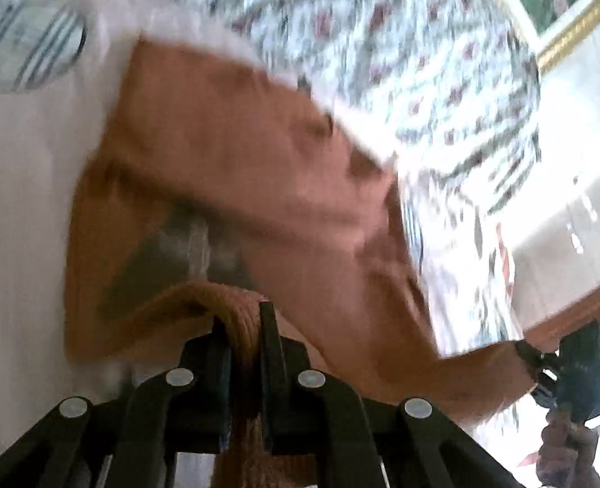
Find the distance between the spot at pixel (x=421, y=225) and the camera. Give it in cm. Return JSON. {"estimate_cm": 66.6}
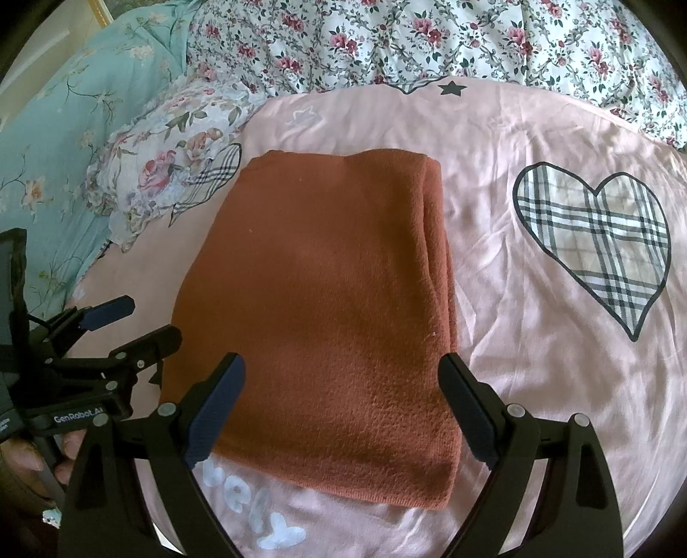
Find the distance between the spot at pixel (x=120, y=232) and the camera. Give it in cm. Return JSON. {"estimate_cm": 37.8}
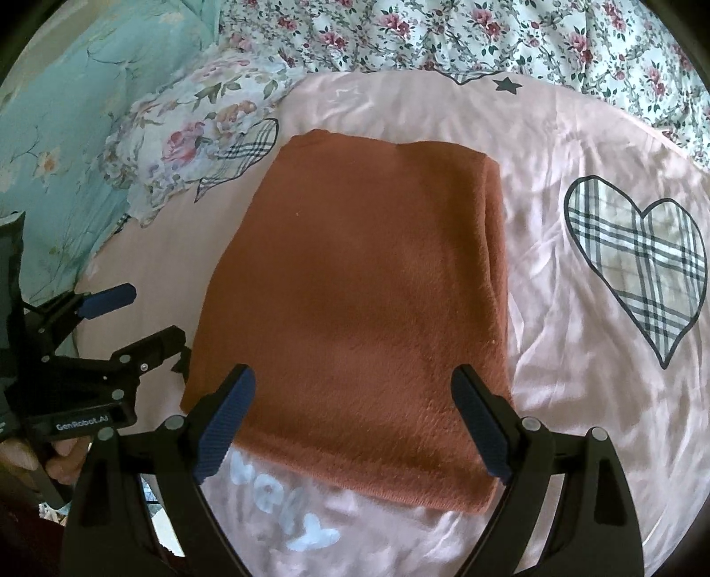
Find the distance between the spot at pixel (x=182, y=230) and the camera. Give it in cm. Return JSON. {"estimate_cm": 30.7}
